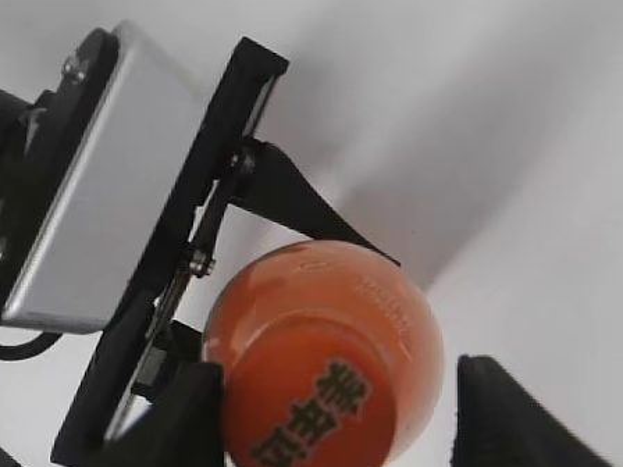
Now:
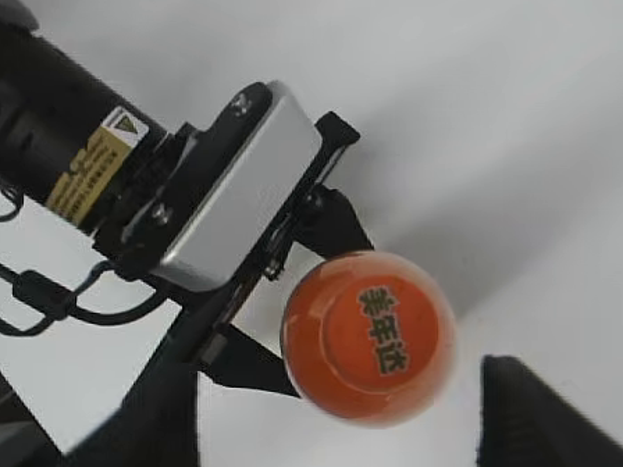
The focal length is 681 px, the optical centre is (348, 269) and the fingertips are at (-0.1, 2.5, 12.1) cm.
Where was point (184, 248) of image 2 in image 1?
[30, 293]
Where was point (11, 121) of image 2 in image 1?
out of view
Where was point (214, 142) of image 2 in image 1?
[50, 130]
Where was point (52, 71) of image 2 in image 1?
out of view
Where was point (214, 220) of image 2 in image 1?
[66, 245]
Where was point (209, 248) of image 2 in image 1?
[69, 284]
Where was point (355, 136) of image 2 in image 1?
[282, 64]
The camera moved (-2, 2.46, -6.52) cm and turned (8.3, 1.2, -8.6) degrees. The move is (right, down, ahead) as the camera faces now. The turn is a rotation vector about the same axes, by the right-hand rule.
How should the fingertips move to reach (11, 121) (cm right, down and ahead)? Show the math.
Same point in image 1: out of view, so can't triangulate
Estimated depth ≈ 25.8 cm
Right of the camera ≈ -12.6 cm
Down from the camera ≈ -5.6 cm
From the fingertips = (right, down, depth) - fingertips = (-12.6, -5.6, 25.8) - (-0.1, 2.5, 12.1) = (-12.5, -8.1, 13.7) cm
Between the fingers? no
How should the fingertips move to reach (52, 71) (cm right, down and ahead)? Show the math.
Same point in image 1: out of view, so can't triangulate
Estimated depth ≈ 26.5 cm
Right of the camera = (x - centre x) · depth / focal length = (52 - 348) · 26.5 / 681 = -11.5 cm
Down from the camera = (y - centre y) · depth / focal length = (71 - 269) · 26.5 / 681 = -7.7 cm
From the fingertips = (right, down, depth) - fingertips = (-11.5, -7.7, 26.5) - (-0.1, 2.5, 12.1) = (-11.4, -10.2, 14.4) cm
Between the fingers? no
